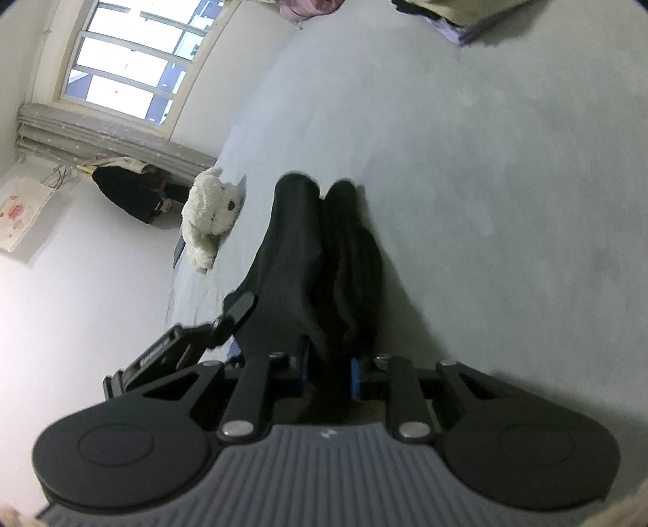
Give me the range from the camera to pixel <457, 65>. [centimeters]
It's roughly 18.4 cm from the lens.
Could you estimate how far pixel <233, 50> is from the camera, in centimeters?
Maybe 180.2 cm.
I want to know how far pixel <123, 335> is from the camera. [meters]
Pixel <123, 335> sits about 1.640 m away.
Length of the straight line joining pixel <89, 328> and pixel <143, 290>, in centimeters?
They're about 53.8 cm apart.
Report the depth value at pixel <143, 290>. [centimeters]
The depth is 194.1 cm.
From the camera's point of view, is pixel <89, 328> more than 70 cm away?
Yes
